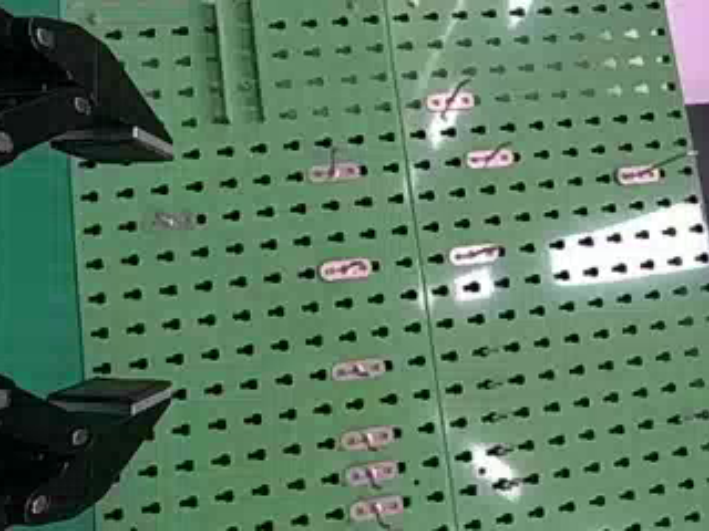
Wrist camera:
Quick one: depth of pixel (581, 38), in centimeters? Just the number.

78.1

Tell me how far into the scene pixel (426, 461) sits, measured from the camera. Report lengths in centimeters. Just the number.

70.1

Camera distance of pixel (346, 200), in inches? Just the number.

28.6

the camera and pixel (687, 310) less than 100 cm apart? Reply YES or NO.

YES.

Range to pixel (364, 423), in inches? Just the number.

27.0

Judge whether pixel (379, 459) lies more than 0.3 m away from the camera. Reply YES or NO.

YES.

